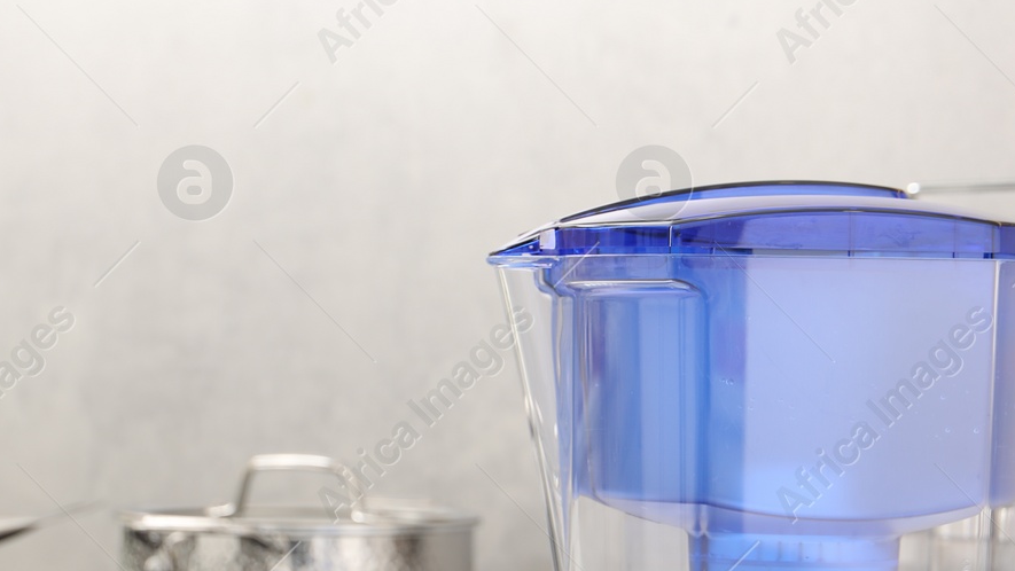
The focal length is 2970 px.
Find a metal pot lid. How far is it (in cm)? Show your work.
Location: (303, 519)
Opposite edges: (127, 516), (476, 519)
Span in pixels = √((476 - 127)² + (519 - 516)²) = 349 px
Physical span ≈ 18.8 cm
Distance = focal length · physical span / span in pixels = 2970 · 18.8 / 349 = 160.0 cm
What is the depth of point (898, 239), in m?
1.056
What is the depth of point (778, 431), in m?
1.060
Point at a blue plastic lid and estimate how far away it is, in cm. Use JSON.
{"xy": [810, 229], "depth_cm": 105.4}
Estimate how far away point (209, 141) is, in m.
1.909
